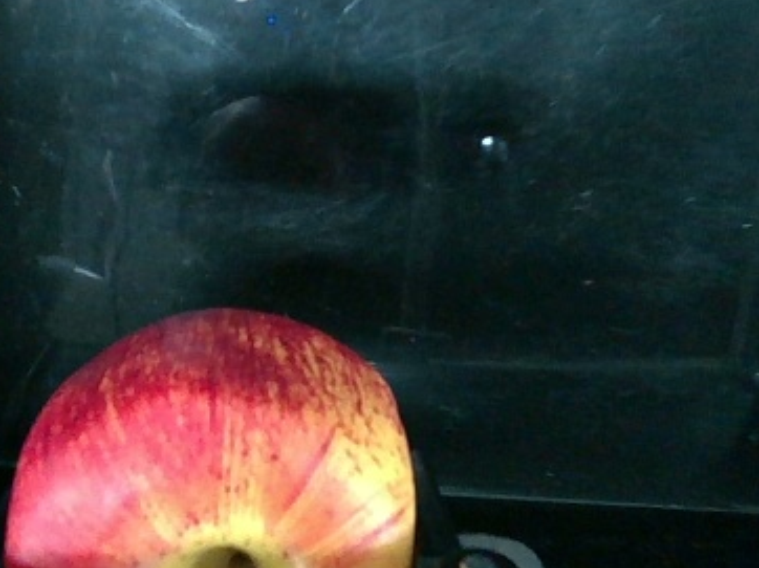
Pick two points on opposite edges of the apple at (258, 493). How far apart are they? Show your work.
Physical size ~ 6.4 cm
Edge pixels: (11, 493), (414, 493)
Size in pixels = 414 - 11 = 403 px
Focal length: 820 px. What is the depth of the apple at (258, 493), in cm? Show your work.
Distance from the camera = focal length * physical size / size in pixels = 820 * 6.4 / 403 = 13.0 cm
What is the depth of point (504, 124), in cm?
22.1
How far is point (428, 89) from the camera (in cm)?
21.8
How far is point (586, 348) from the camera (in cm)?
24.0
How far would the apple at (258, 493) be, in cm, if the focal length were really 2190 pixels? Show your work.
Distance from the camera = focal length * physical size / size in pixels = 2190 * 6.4 / 403 = 34.8 cm
